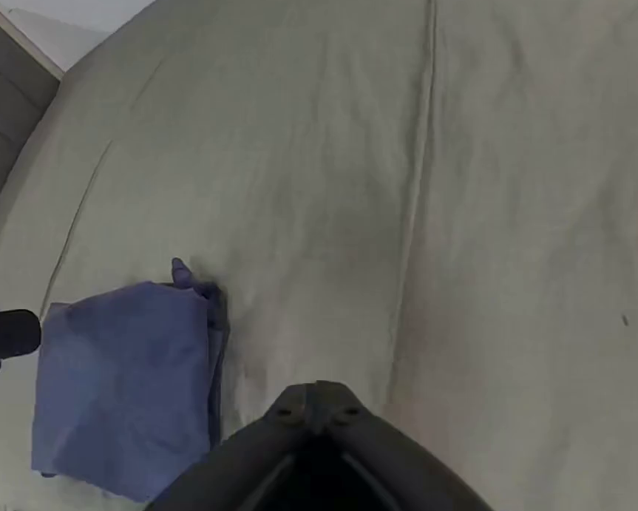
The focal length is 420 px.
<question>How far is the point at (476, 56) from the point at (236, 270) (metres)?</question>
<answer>Approx. 0.273 metres.</answer>
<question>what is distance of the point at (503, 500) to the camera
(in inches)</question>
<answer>Approx. 7.2 inches.</answer>
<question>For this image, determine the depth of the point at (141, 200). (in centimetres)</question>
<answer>Approx. 45.7 centimetres.</answer>
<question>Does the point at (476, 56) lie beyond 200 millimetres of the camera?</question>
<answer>Yep.</answer>
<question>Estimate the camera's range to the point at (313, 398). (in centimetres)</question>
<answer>Approx. 10.2 centimetres.</answer>
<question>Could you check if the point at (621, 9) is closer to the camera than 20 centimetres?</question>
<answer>Nope.</answer>
